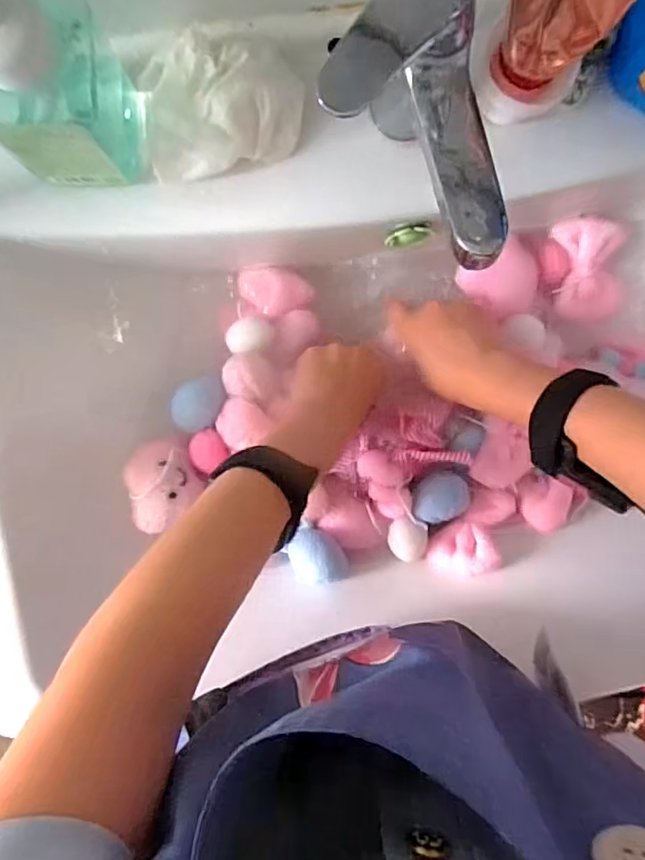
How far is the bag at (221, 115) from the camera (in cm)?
36.2
